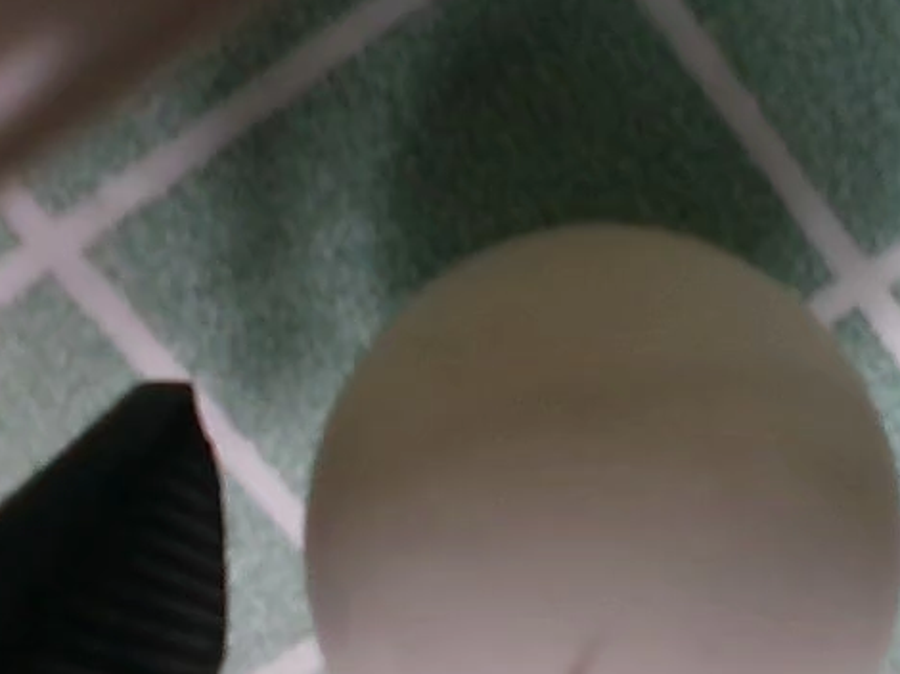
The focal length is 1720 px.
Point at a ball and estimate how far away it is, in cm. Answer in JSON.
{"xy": [604, 546], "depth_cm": 9.8}
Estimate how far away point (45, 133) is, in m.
0.125
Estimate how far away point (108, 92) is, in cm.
12.4
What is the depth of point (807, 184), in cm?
13.1
